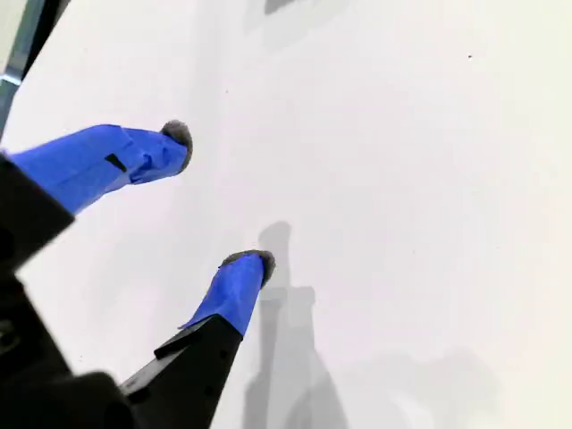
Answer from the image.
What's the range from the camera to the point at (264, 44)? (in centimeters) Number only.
22.0
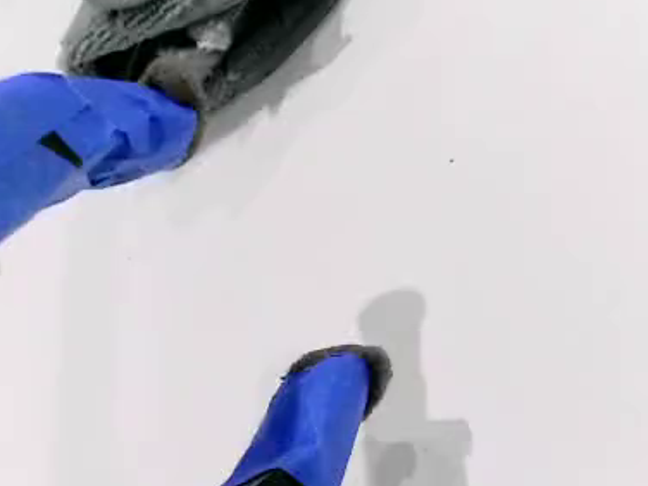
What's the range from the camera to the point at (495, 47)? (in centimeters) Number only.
16.6
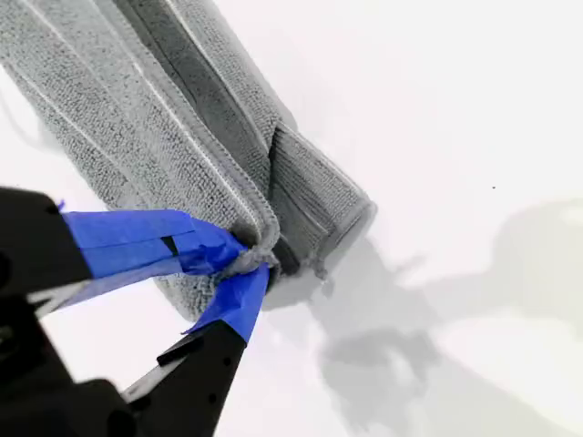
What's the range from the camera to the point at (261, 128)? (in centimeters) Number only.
19.7
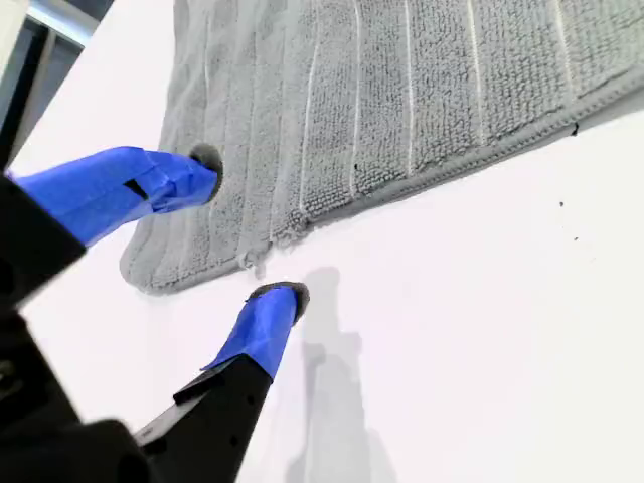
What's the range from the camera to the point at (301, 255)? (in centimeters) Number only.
18.3
